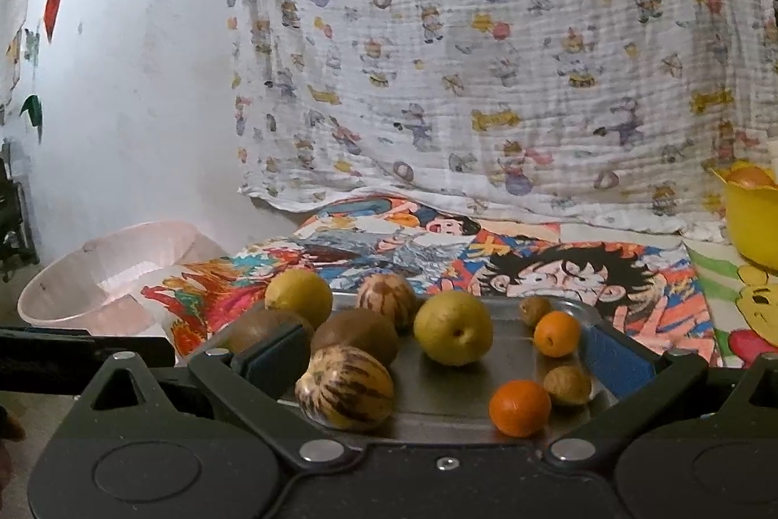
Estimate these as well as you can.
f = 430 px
- Seen by the camera, which item is not farther left, the yellow pear or the lemon?
= the yellow pear
- Sorting the lemon and the yellow pear by pixel x in ascending order, which comes first, the lemon or the yellow pear?
= the lemon
- If the image were mirrored left to right before planning, on which side, right or left, would the cartoon cloth at column 559, row 270 appear?
= left
- For the shortest reach from an image edge to the pink basin at column 100, row 282, should the arm enter from the right or left edge?
= left
